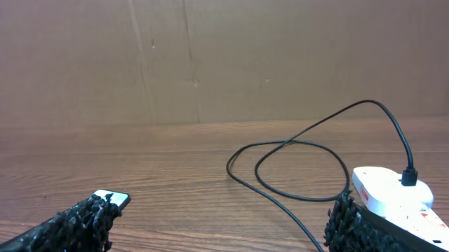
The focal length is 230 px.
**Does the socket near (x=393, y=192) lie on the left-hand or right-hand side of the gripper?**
right

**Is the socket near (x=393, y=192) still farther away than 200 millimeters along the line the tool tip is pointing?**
no

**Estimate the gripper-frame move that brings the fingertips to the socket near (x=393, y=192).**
right 198 millimeters / down 110 millimeters / forward 136 millimeters

